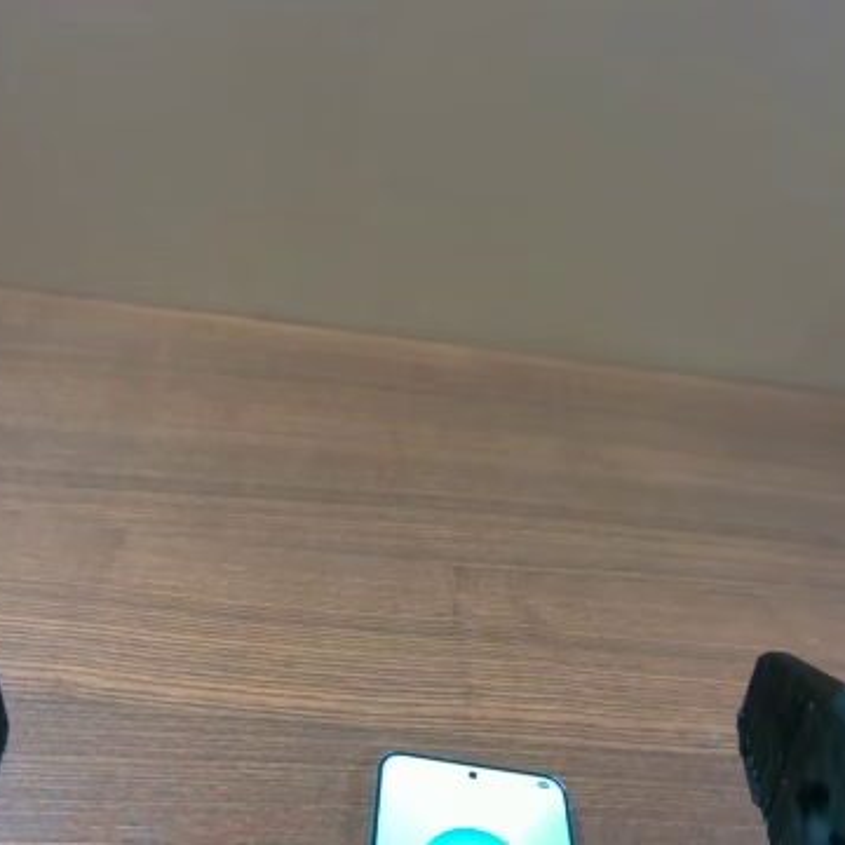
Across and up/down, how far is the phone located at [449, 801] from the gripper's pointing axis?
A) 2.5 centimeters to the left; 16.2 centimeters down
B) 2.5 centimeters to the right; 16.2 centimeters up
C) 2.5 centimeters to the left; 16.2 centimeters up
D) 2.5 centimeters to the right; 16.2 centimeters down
D) 2.5 centimeters to the right; 16.2 centimeters down
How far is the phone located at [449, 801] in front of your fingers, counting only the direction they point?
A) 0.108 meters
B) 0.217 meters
A) 0.108 meters
